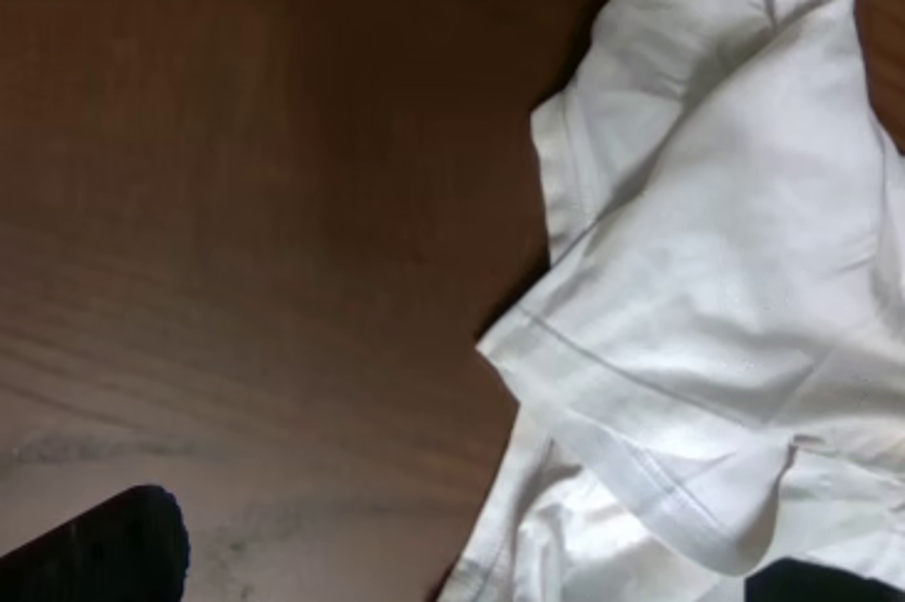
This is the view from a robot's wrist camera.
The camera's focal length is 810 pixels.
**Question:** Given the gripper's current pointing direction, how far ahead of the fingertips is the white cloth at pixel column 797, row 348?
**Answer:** 7.6 in

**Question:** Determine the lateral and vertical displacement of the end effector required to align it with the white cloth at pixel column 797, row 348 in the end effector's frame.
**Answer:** 3.6 in right, 4.1 in down

